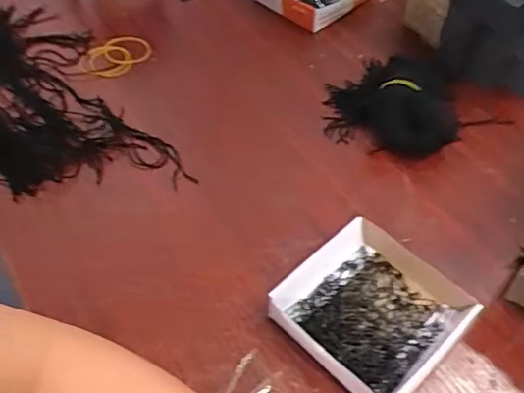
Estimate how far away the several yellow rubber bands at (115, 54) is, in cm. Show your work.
Edges: (82, 72), (146, 40)
True size: about 7.4 cm
Apparent size = sqrt((146 - 82)^2 + (72 - 40)^2) = 72 px
Focal length: about 560 px
Depth = focal length * true size / apparent size = 560 * 7.4 / 72 = 57.6 cm
